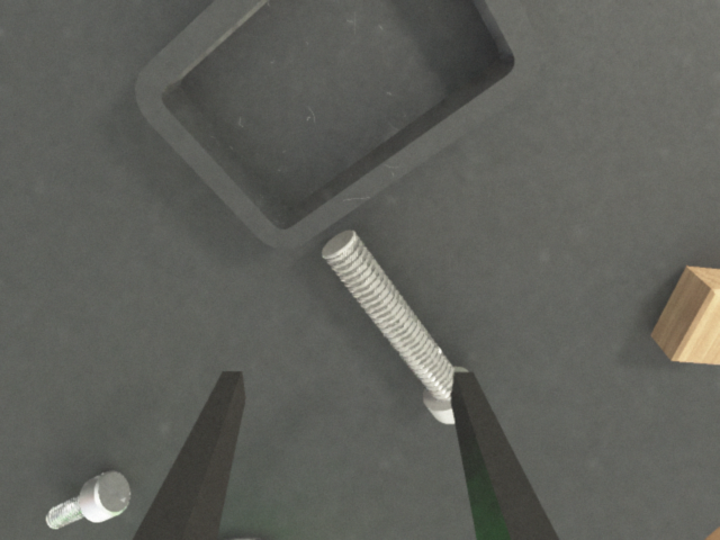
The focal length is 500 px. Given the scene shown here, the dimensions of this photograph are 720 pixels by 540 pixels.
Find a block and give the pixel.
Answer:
(692, 318)

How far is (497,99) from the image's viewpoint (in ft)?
0.495

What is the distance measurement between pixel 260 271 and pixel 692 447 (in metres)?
0.245

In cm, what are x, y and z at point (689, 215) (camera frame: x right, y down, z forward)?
(12.9, -2.1, 19.6)

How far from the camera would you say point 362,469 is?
273 millimetres

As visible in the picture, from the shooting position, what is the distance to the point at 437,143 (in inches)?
6.21

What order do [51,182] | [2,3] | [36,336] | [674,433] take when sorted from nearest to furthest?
[2,3] → [51,182] → [36,336] → [674,433]

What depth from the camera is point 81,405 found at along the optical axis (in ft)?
0.811

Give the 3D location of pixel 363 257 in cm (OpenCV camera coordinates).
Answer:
(0.1, -0.5, 18.7)

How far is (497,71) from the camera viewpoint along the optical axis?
0.155 m

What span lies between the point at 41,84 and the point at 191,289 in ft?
0.299

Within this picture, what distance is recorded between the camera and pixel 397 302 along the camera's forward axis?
0.645 ft

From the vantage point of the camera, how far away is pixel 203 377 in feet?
0.781

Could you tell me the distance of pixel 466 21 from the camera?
0.517ft

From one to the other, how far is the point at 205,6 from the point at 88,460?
0.780 ft

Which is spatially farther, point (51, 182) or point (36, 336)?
point (36, 336)

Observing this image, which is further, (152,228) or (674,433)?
(674,433)

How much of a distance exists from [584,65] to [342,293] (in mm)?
123

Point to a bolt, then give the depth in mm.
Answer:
(394, 320), 198 mm
